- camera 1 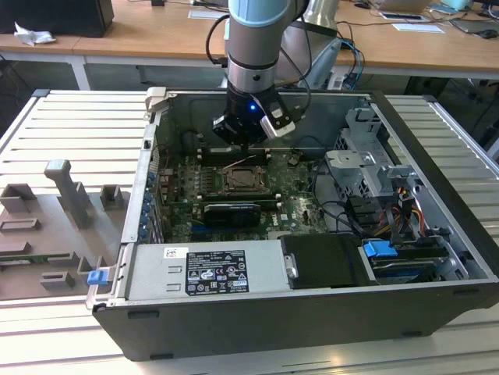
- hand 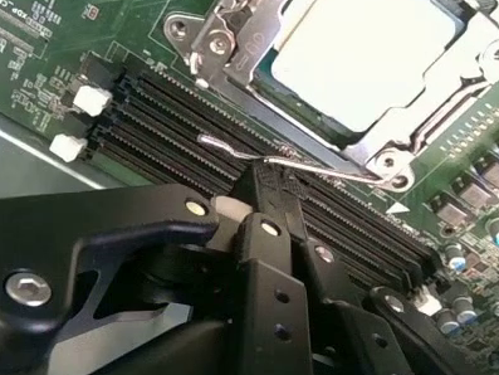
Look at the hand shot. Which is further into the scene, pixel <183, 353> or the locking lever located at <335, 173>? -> locking lever located at <335, 173>
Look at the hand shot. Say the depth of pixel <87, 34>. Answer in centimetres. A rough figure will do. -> 16
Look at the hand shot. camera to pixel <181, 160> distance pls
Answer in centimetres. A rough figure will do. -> 18
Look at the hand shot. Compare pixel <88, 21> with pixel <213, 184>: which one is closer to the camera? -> pixel <88, 21>
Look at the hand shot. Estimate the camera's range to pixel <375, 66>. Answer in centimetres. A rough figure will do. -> 15
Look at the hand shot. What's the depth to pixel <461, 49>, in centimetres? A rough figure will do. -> 15
